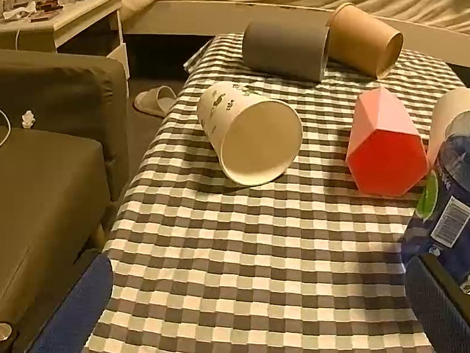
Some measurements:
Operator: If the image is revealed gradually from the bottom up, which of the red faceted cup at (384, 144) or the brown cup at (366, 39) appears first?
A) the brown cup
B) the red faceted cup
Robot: B)
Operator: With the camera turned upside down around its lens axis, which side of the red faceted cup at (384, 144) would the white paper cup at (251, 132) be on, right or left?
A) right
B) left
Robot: A)
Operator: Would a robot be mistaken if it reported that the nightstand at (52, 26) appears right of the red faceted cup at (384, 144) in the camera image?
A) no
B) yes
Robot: B)
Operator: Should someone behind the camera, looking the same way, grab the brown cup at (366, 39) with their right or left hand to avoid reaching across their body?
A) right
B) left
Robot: A)
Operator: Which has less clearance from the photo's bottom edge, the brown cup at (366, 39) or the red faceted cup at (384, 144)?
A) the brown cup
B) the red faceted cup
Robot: B)
